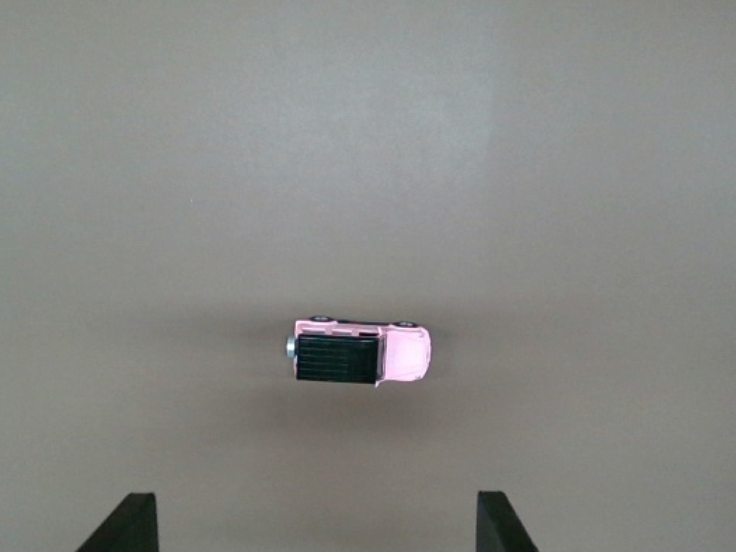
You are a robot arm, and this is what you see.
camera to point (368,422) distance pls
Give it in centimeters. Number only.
53
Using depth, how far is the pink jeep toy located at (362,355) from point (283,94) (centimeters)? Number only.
24
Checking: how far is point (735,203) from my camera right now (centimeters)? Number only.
51
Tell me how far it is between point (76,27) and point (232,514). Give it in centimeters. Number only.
48
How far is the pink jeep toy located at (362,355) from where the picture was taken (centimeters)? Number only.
47
